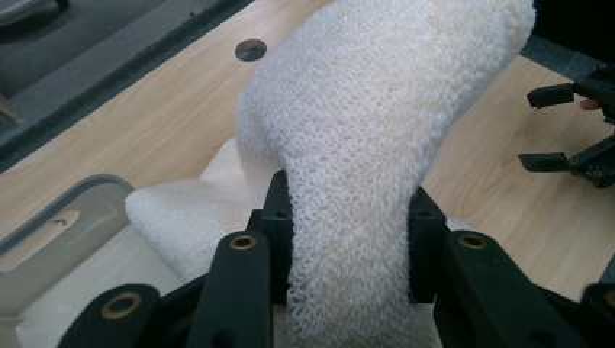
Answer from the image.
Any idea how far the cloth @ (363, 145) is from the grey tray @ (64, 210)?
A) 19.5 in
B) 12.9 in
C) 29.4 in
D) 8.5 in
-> B
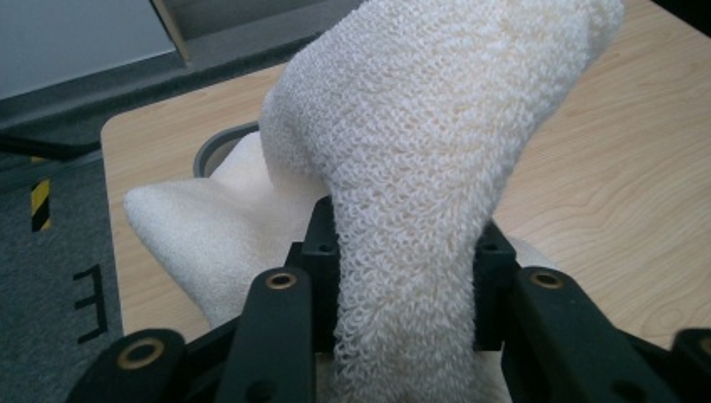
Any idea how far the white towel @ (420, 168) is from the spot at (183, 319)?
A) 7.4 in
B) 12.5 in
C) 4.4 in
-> B
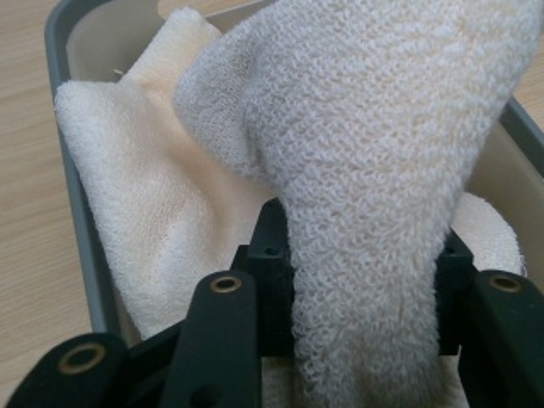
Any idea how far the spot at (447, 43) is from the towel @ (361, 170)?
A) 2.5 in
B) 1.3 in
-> B
